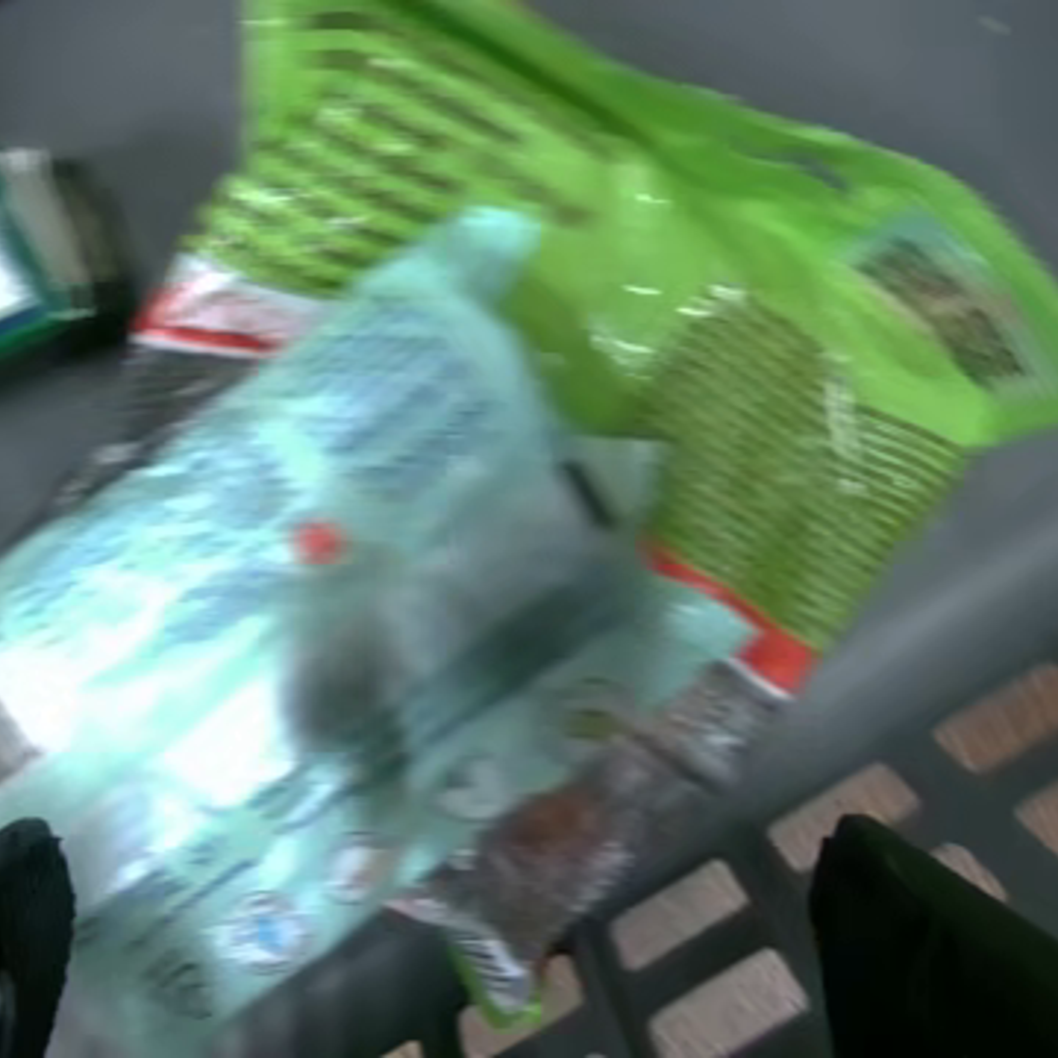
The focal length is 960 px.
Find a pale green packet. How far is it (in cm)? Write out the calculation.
Pixel: (333, 633)
Opposite edges: (160, 460), (444, 857)
Span in the image = √((444 - 160)² + (857 - 460)²) = 488 px
Actual span ≈ 6.8 cm
Distance from the camera = focal length · actual span / span in the image = 960 · 6.8 / 488 = 13.4 cm
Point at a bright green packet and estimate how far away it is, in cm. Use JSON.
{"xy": [783, 307], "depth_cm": 13.8}
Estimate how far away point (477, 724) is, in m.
0.132
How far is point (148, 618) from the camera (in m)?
0.128
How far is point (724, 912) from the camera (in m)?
0.177
